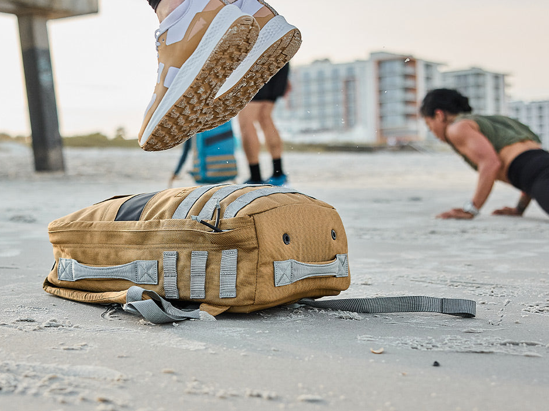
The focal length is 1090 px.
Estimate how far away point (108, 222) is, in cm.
167.5
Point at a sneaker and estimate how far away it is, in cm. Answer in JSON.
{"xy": [194, 65], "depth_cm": 162.6}
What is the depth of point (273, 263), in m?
1.551
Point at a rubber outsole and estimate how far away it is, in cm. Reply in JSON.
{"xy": [203, 88], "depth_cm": 166.7}
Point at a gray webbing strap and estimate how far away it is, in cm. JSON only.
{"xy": [397, 304], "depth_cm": 157.0}
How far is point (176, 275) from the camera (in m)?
1.588
